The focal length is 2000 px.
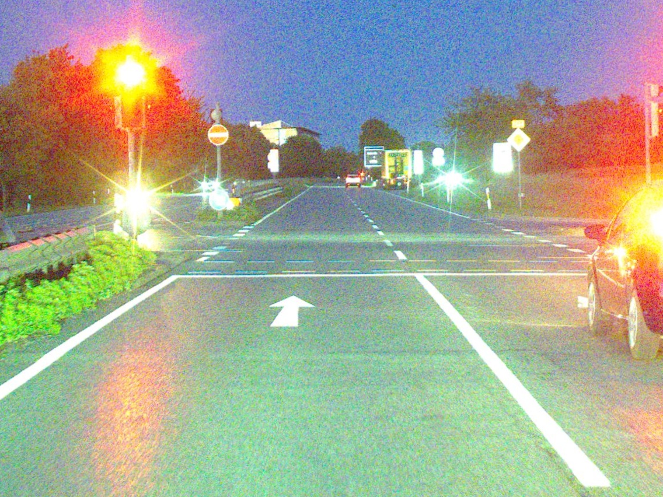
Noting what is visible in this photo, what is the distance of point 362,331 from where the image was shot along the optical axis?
1907 cm

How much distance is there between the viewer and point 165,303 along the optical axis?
22753mm

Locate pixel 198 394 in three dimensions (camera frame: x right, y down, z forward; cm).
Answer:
(-92, 99, 1379)

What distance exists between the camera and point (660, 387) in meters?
14.3

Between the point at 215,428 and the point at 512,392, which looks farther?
the point at 512,392

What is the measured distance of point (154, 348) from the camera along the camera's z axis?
17189 millimetres

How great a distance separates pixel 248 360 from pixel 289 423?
3951mm

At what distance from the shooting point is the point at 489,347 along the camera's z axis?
1728 cm

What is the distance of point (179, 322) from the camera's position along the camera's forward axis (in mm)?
20002

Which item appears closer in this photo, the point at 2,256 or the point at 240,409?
the point at 240,409

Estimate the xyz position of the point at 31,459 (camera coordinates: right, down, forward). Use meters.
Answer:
(-1.60, 1.11, 10.68)

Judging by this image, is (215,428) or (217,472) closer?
(217,472)

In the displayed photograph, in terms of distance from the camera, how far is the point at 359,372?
15235 millimetres

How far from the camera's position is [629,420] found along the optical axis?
12241 millimetres

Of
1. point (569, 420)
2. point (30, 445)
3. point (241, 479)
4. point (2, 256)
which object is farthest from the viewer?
point (2, 256)

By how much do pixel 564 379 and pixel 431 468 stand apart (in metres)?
4.48

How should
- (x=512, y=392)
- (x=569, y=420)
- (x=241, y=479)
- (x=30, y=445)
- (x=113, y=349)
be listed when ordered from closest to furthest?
(x=241, y=479)
(x=30, y=445)
(x=569, y=420)
(x=512, y=392)
(x=113, y=349)

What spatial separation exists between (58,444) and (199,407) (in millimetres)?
1841

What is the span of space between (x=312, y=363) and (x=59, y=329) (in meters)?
3.48

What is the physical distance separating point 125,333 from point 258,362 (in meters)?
2.68

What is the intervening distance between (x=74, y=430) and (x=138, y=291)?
13.1m

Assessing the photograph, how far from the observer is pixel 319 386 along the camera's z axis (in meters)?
14.2

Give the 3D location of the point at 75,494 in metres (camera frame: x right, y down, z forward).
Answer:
(-1.21, 1.16, 9.47)
